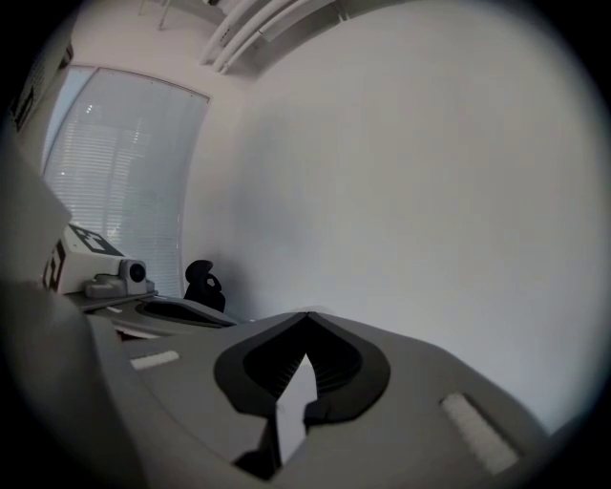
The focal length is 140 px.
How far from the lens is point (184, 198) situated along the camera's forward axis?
2.694 feet

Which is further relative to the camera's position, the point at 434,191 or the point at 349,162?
the point at 349,162

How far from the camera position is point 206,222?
95.4cm

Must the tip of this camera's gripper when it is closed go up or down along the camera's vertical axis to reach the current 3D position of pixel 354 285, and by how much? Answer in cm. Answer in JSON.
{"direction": "down", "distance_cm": 7.7}

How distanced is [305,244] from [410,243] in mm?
338

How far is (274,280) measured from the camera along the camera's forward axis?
64.6cm

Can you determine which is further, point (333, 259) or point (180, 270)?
point (180, 270)

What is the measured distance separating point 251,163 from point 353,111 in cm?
63.5

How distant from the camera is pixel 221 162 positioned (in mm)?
988

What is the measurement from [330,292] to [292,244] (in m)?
0.236

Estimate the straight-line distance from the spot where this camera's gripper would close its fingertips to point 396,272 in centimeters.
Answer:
34.1

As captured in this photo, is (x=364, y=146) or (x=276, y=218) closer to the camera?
(x=364, y=146)

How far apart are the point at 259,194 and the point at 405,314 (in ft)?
2.605

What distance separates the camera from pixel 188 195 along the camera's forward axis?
0.838 metres

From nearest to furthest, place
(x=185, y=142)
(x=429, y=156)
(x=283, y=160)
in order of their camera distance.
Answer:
(x=429, y=156) < (x=283, y=160) < (x=185, y=142)

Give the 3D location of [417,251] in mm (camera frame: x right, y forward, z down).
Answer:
(280, 310, 24)

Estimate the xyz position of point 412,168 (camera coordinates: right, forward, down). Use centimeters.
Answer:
(28.2, 30.6, -19.5)

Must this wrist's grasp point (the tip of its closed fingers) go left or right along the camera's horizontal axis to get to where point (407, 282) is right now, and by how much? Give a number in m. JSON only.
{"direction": "right", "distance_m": 0.269}

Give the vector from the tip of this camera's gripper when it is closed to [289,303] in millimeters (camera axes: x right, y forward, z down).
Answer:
(-64, 480, 208)

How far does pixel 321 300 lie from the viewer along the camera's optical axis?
48.8 cm

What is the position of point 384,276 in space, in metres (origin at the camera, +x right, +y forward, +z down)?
(0.213, 0.362, 0.094)

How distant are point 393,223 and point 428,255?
0.119 meters

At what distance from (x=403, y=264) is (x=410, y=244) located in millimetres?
55

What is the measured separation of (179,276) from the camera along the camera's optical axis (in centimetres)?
81.8

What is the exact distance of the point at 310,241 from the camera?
1.695ft

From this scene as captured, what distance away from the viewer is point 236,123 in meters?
0.975

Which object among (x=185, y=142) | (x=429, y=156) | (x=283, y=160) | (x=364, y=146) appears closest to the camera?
(x=429, y=156)
